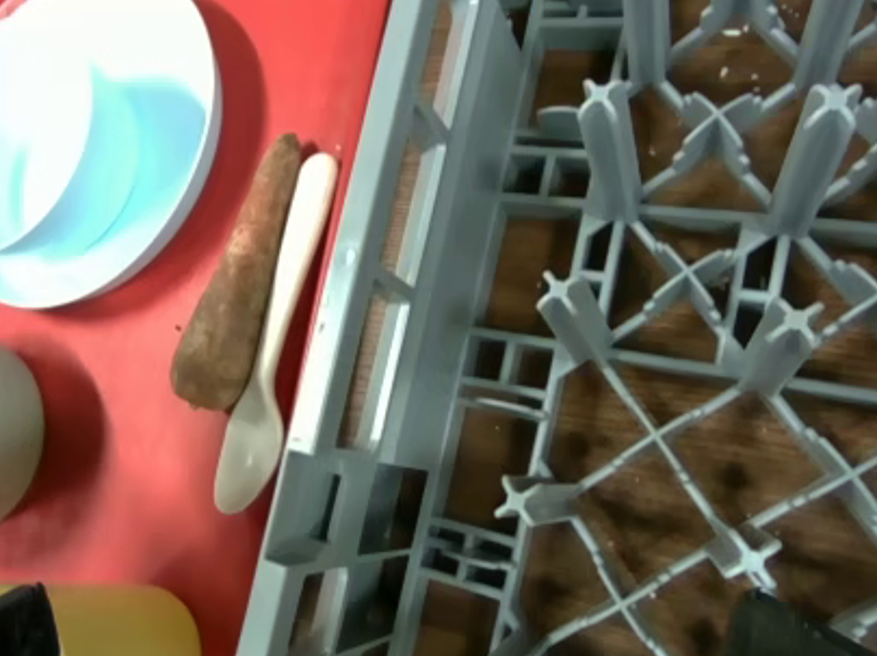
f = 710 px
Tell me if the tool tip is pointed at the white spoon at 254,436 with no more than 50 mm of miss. no
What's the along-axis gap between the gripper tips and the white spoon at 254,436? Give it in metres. 0.182 m or so.
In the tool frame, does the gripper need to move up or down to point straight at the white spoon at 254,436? Move the gripper down.
